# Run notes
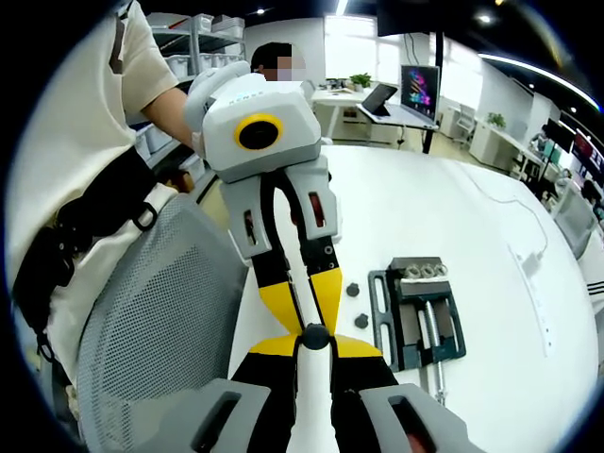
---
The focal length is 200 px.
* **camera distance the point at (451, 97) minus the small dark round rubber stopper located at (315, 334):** 252.1 centimetres
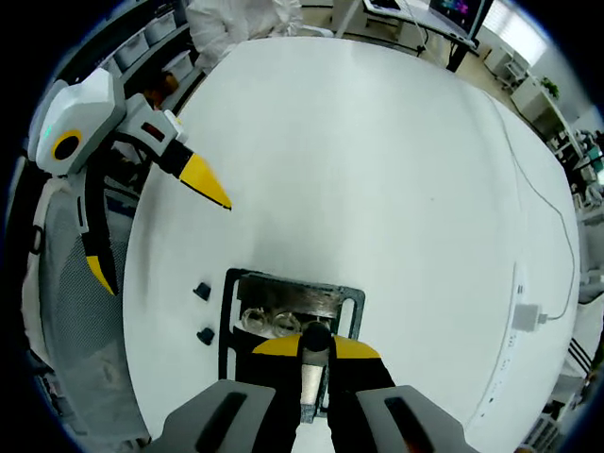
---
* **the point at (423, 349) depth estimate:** 17.2 centimetres
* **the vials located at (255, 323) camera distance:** 13.6 centimetres
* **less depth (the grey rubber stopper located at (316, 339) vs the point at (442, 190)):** the grey rubber stopper located at (316, 339)
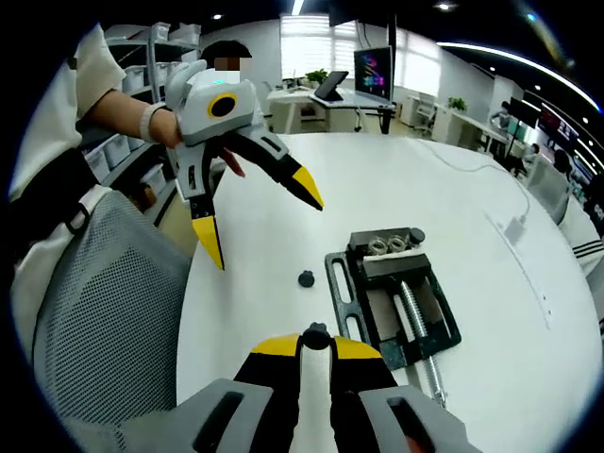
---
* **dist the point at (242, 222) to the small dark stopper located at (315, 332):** 22.9 centimetres
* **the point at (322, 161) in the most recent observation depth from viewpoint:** 43.9 centimetres
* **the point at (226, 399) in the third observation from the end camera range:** 4.5 centimetres
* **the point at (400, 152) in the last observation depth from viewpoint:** 51.1 centimetres
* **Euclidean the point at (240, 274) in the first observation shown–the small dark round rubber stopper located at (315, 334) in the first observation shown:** 22.5 centimetres
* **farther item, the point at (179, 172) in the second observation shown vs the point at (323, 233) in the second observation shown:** the point at (323, 233) in the second observation shown
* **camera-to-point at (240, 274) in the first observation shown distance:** 30.9 centimetres
